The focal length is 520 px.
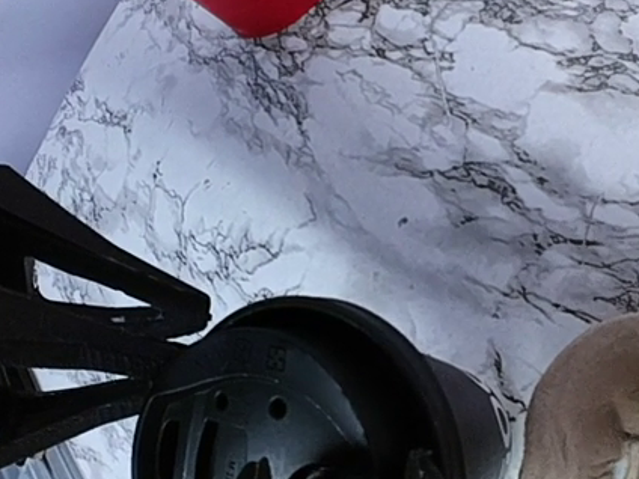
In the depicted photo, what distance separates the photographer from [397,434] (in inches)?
3.76

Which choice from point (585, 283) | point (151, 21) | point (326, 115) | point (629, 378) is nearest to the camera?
point (629, 378)

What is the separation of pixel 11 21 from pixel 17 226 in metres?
0.482

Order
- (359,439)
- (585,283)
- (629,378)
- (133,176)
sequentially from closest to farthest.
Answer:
(359,439) < (629,378) < (585,283) < (133,176)

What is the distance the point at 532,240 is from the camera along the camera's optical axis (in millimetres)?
201

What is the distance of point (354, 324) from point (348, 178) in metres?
0.162

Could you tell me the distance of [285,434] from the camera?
0.332 ft

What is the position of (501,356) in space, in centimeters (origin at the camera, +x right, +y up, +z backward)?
(7.2, -4.7, -19.7)

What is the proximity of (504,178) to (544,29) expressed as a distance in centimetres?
7.8

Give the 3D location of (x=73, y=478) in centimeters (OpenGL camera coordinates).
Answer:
(-19.1, -18.6, -34.4)

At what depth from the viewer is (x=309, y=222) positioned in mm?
271

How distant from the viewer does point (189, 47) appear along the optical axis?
1.275 ft

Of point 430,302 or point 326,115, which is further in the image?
point 326,115

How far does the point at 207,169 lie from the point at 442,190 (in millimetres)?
165

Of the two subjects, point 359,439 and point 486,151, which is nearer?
point 359,439

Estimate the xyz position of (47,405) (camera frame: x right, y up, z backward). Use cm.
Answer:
(-7.6, -4.7, -12.8)

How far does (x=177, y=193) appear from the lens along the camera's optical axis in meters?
0.344

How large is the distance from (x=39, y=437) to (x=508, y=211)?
192mm

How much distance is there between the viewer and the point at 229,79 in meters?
0.344

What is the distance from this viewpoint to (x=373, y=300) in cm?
23.8

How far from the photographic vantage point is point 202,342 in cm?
11.9

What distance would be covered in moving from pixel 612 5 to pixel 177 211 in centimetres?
28.5

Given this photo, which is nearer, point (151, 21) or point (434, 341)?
point (434, 341)
